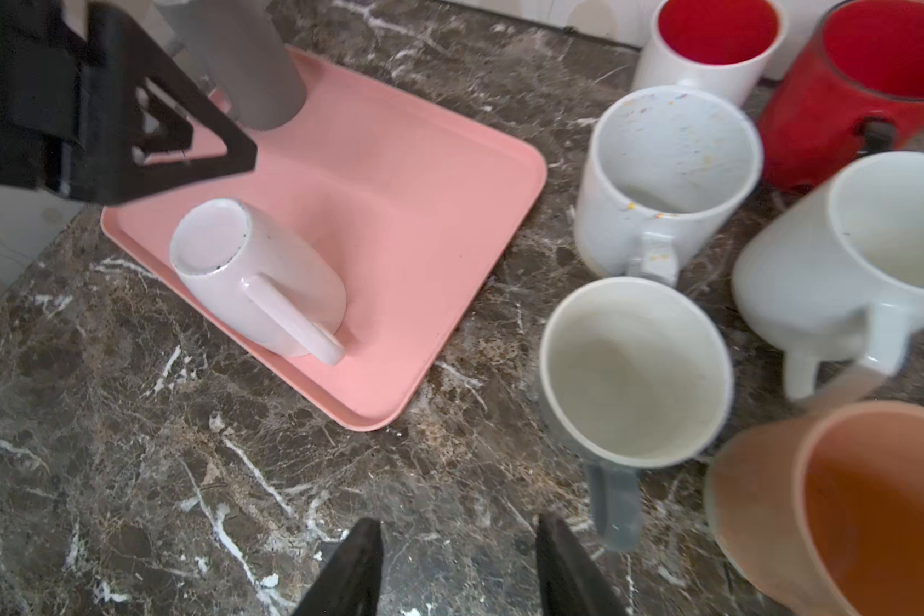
If the image were flipped vertically, which would be further left, the white mug @ (260,279) or the orange mug @ (845,498)? the white mug
Is the orange mug @ (845,498)'s center x pixel coordinate less than the white mug @ (260,279)'s? no
If a gradient fades the image to black at its top edge, which of the orange mug @ (845,498) or the white mug @ (260,279) would be dimmed more? the white mug
